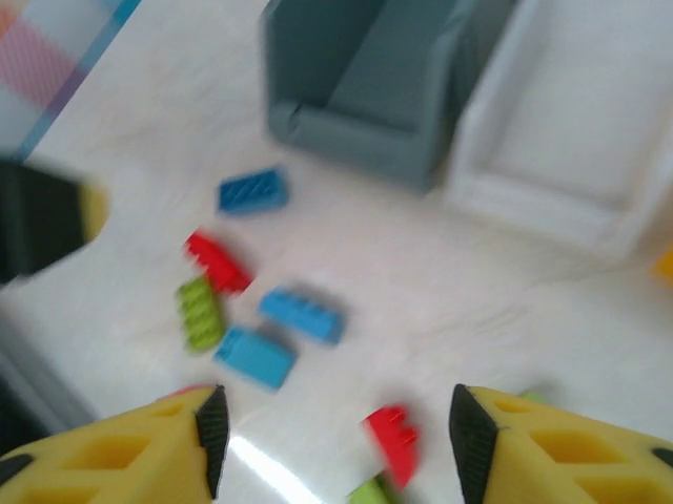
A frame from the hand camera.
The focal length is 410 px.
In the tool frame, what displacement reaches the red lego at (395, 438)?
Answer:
right: 0.039 m, down: 0.152 m and forward: 0.118 m
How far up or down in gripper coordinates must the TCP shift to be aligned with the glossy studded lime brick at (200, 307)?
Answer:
down: 0.130 m
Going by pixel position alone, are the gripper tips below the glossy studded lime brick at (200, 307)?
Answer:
yes
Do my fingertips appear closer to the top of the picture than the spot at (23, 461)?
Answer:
yes
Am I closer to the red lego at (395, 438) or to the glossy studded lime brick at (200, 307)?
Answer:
the red lego
